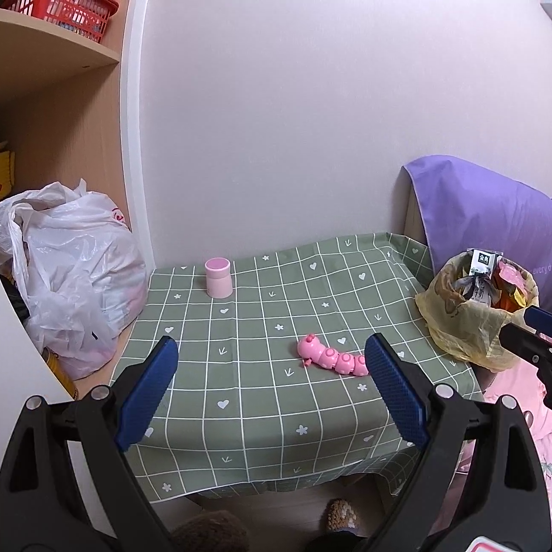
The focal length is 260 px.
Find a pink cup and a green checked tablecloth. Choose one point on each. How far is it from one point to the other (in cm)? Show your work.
Pink cup: pixel (218, 278), depth ≈ 49.5 cm
Green checked tablecloth: pixel (272, 305), depth ≈ 49.9 cm
Gap across the image ≈ 11.6 cm
Depth gap = 49.9 − 49.5 = 0.4 cm
Straight-line distance = √(gap across the image² + depth gap²) = √(11.6² + 0.4²) = 11.6 cm
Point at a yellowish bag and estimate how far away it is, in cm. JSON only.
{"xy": [463, 327], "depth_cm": 34.9}
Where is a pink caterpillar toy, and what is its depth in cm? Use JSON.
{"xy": [332, 356], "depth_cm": 35.9}
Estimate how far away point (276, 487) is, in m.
0.445
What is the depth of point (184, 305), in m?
0.490
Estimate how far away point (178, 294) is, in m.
0.516
